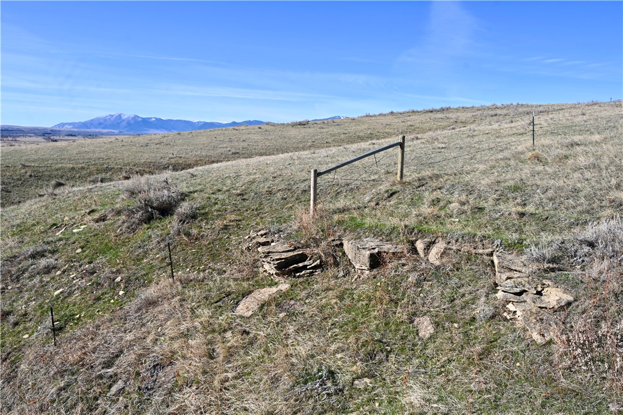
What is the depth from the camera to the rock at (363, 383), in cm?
860.4
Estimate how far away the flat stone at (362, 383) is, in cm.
860.4
